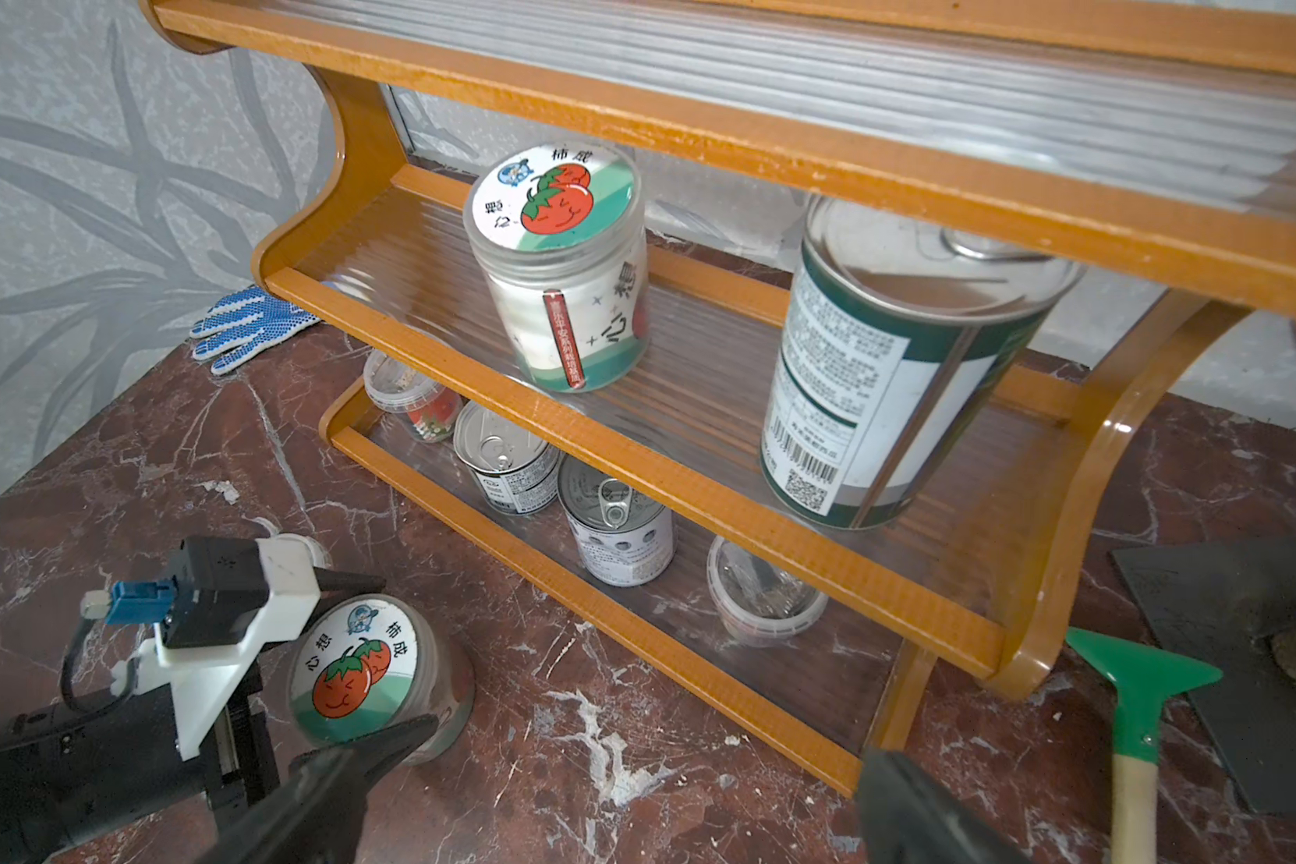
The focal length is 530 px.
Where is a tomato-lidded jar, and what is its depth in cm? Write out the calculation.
Location: (560, 276)
Edge pixels: (485, 279), (647, 256)
Apparent size = √((647 - 485)² + (279 - 256)²) = 164 px
True size ≈ 7.7 cm
Distance = focal length × true size / apparent size = 530 × 7.7 / 164 = 24.9 cm
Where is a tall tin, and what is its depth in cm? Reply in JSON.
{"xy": [890, 356], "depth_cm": 15.1}
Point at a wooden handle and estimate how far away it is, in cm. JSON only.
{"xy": [1134, 835], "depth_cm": 27.2}
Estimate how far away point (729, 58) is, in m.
0.185
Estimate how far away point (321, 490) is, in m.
0.477
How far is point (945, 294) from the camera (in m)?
0.142
